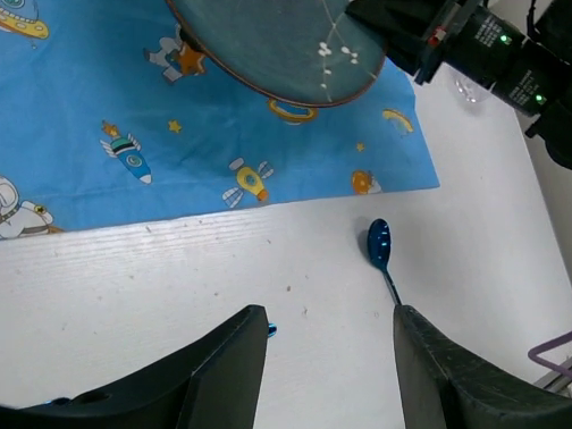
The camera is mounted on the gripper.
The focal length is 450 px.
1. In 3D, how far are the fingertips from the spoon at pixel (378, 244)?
33.0 cm
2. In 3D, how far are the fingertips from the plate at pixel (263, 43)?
28.4 cm
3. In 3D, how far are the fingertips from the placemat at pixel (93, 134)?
28.8 cm
